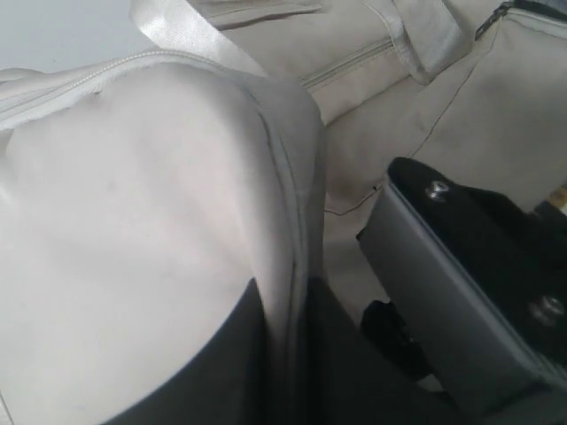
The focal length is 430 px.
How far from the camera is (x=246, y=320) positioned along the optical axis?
9.1 centimetres

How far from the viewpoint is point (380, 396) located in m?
0.07

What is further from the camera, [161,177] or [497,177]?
[497,177]

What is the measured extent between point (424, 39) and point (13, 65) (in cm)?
33.7

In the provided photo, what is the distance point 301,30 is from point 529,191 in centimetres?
20.9

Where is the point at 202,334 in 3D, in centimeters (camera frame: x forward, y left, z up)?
(13.5, 2.5, -4.4)

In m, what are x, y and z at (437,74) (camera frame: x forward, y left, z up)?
(0.355, -0.125, 0.096)

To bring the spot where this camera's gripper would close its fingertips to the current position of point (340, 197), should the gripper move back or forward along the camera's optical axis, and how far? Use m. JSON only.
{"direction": "forward", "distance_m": 0.204}

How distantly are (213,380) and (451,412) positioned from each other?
3.6cm

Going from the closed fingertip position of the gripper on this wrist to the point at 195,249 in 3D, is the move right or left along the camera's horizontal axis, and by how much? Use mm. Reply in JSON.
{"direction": "left", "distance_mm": 30}

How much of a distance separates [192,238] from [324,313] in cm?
6.3

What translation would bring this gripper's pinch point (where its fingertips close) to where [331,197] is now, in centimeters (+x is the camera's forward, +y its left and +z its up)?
(20.4, -3.5, 2.8)

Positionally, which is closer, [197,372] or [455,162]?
[197,372]

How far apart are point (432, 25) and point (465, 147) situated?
99 millimetres

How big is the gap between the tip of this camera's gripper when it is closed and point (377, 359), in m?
0.04

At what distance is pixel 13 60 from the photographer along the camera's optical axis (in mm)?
370

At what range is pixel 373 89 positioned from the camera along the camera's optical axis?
1.121 feet

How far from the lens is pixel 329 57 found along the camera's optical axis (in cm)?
33.6

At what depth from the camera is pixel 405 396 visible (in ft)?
0.22

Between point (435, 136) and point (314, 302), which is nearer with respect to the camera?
point (314, 302)

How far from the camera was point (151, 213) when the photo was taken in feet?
0.50

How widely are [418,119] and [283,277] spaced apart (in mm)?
274

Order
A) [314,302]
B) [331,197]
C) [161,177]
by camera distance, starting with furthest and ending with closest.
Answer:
[331,197] > [161,177] > [314,302]

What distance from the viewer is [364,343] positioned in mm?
83

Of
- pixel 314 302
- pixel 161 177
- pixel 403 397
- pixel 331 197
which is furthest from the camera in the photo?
pixel 331 197

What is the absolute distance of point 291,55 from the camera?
0.33 m

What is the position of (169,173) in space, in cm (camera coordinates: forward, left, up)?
(15.0, 3.9, 0.7)
